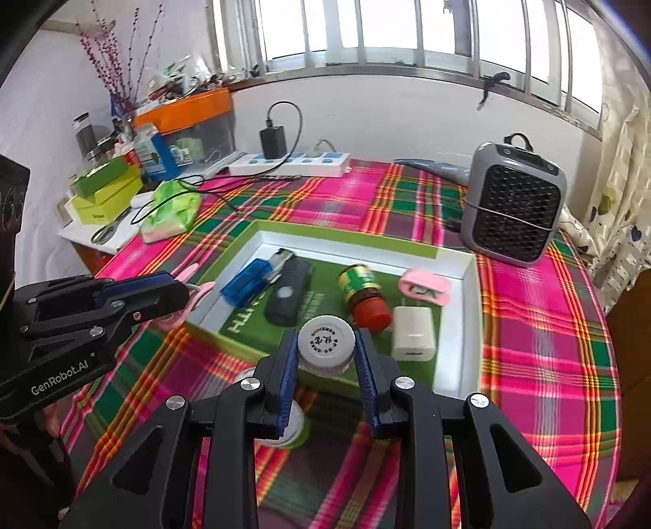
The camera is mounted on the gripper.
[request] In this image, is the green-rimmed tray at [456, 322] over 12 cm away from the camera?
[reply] yes
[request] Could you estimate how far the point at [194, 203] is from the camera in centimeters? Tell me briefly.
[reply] Depth: 37.6 cm.
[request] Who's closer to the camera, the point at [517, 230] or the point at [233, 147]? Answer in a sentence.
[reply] Pretty sure it's the point at [517, 230].
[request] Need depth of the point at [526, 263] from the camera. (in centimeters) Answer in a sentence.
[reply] The point at [526, 263] sits about 21.9 cm away.
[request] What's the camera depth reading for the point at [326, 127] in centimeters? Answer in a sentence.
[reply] That's 57.5 cm.
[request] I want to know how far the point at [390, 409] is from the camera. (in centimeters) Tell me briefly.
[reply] Close to 7.0 cm.
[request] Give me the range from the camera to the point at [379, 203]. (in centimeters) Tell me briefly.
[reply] Approximately 35.3 cm.
